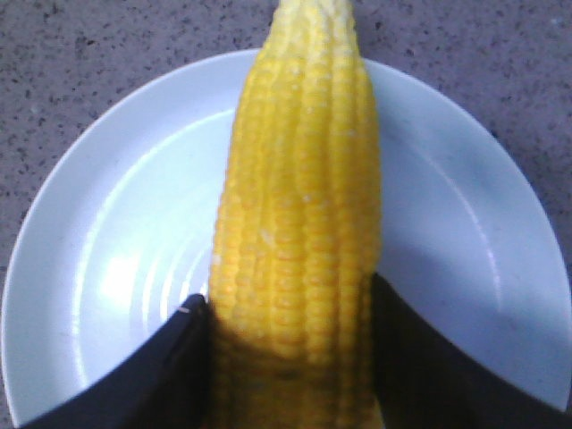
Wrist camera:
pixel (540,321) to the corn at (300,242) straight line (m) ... 0.093
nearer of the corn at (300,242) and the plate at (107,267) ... corn
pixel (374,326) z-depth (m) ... 0.100
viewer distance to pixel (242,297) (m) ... 0.103
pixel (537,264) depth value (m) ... 0.143
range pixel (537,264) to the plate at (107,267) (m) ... 0.149
